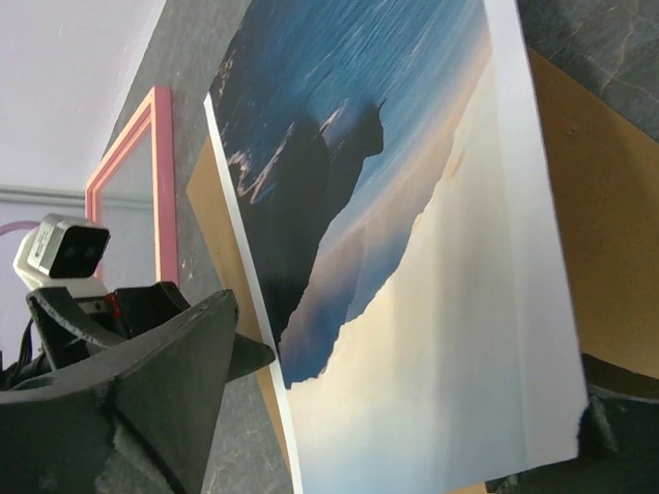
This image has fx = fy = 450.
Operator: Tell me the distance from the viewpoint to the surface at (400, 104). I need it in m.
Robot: 0.250
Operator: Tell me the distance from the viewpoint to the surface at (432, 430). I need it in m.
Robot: 0.225
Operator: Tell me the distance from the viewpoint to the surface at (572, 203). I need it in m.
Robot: 0.175
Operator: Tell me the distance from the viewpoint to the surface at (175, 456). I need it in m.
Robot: 0.098
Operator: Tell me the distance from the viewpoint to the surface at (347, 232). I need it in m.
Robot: 0.284
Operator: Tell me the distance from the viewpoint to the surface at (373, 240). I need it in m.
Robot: 0.260
